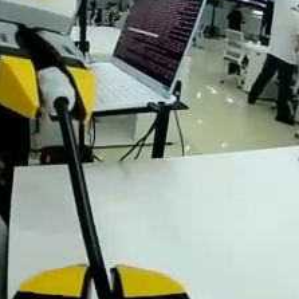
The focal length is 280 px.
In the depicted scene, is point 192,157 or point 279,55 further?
point 279,55

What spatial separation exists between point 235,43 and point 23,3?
184.86 inches

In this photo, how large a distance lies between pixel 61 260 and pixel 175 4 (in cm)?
56.4

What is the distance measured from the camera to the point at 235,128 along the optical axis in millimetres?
2983

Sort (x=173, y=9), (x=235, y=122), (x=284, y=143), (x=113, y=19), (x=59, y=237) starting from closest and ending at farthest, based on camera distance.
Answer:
(x=59, y=237) → (x=173, y=9) → (x=284, y=143) → (x=235, y=122) → (x=113, y=19)

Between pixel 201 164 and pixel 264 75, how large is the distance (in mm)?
3377

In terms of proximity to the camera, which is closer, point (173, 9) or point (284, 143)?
point (173, 9)

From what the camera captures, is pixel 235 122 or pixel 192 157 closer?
pixel 192 157

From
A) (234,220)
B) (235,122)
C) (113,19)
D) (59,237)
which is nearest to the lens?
(59,237)

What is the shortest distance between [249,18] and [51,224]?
20.256ft

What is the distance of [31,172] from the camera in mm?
546

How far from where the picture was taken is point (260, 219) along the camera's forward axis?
20.35 inches

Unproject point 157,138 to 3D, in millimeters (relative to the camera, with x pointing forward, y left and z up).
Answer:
(804, -23, 30)

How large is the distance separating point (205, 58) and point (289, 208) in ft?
17.781

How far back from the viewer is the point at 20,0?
190 millimetres

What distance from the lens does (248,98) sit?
3.871 meters

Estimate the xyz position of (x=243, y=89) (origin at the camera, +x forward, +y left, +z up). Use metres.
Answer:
(4.343, -1.540, 0.954)

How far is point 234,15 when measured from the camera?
5.291 m

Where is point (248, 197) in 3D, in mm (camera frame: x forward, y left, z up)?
(575, -214, -102)

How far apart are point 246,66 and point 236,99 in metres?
0.752

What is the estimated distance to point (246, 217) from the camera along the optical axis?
516 mm

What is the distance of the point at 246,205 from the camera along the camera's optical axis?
1.808ft

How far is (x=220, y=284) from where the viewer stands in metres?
0.372
